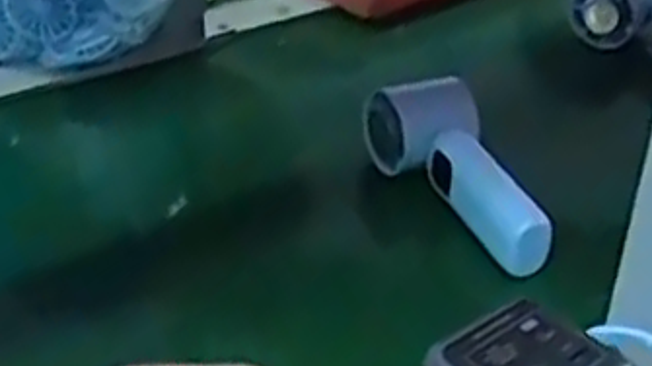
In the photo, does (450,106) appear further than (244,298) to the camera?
No

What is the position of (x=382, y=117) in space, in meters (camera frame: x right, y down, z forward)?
(0.034, -0.039, 0.660)

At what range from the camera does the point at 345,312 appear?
742 millimetres

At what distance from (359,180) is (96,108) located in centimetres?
22.7

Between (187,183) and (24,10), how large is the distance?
226 mm

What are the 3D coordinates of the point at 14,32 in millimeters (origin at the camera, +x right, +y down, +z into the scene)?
(-212, -102, 740)

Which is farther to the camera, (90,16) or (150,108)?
(150,108)

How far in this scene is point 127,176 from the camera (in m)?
0.873

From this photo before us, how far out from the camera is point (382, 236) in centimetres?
72.1

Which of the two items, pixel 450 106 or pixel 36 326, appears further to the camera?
pixel 36 326

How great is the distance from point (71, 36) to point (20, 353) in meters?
0.237

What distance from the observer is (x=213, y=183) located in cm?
92.1

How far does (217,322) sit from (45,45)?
226 millimetres

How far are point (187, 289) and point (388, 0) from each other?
26.3 centimetres

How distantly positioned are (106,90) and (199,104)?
0.082 metres

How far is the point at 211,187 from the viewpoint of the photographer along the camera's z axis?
917 millimetres

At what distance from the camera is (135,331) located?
0.797 meters

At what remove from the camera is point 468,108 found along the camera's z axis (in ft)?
2.163

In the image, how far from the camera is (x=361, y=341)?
0.738 m

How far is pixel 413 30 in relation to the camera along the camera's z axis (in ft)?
2.885

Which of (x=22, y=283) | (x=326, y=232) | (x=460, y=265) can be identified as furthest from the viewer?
(x=22, y=283)

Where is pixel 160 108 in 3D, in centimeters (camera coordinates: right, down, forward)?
(-13.1, -5.9, 86.9)

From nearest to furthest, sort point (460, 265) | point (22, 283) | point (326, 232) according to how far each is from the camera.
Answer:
point (460, 265), point (326, 232), point (22, 283)
